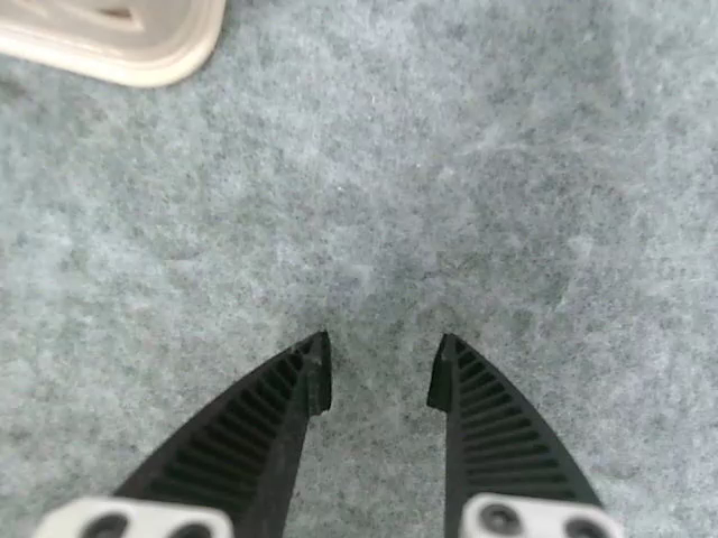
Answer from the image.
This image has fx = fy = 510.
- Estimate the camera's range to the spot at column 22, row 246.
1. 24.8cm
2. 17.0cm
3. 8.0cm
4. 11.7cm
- 4
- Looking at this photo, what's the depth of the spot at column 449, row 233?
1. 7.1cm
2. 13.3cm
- 2
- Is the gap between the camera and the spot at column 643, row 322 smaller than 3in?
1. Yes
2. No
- 2
